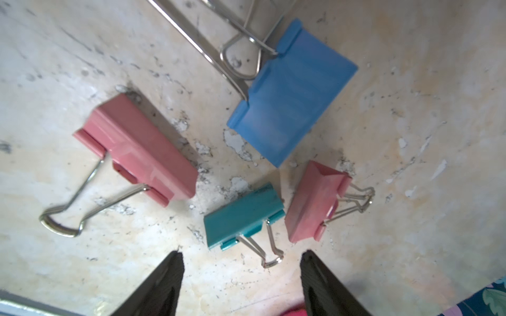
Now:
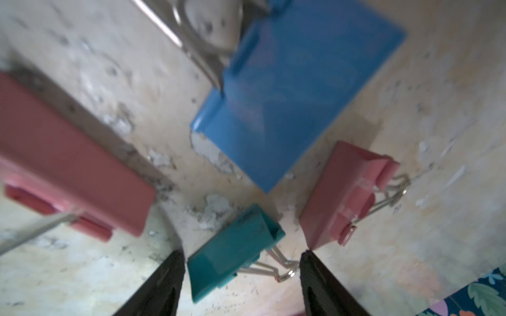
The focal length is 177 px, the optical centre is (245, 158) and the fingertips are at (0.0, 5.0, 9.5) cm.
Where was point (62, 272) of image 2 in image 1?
[127, 234]
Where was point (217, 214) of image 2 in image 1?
[238, 194]
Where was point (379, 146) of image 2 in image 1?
[363, 143]
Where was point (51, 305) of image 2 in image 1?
[114, 263]
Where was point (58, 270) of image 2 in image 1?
[124, 233]
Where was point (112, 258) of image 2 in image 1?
[162, 225]
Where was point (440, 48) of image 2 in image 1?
[402, 68]
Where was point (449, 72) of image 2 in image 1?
[413, 84]
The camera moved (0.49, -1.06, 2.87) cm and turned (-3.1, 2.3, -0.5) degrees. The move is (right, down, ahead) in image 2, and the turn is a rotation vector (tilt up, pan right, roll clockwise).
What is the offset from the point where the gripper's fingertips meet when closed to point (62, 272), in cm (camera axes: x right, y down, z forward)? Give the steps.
Match in image 1: (127, 234)
Lens distortion: small
Without the rotation = (127, 234) rotated by (3.1, -2.3, 0.5) degrees = (119, 224)
Parallax in x = 119 - 62 = 57 px
Pixels from centre = 119 - 245 = -126 px
Depth = (focal length * move right - pixels from centre * move ahead) / parallax = (177 * 0.49 - (-126) * 2.87) / 57 = (86.73 - (-361.62)) / 57 = 448.35 / 57 = 7.9 cm
Right of the camera ~ -8.2 cm
Down from the camera ~ 4.8 cm
From the fingertips = (right, down, depth) - fingertips = (-8.2, 4.8, 7.9) - (0.0, 5.0, 9.5) = (-8.2, -0.2, -1.6) cm
Would the fingertips close on that exact spot? no
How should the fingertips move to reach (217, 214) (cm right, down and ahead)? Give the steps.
Match in image 1: (238, 194)
Lens distortion: small
Without the rotation = (238, 194) rotated by (3.1, -2.3, 0.5) degrees = (231, 184)
Parallax in y = 184 - 214 = -30 px
Pixels from centre = 184 - 158 = 26 px
Depth = (focal length * move down - pixels from centre * move ahead) / parallax = (177 * (-1.06) - 26 * 2.87) / (-30) = (-187.62 - 74.62) / (-30) = -262.24 / (-30) = 8.7 cm
Right of the camera ~ -1.4 cm
Down from the camera ~ 2.6 cm
From the fingertips = (right, down, depth) - fingertips = (-1.4, 2.6, 8.7) - (0.0, 5.0, 9.5) = (-1.4, -2.4, -0.8) cm
Would the fingertips close on that exact spot? no
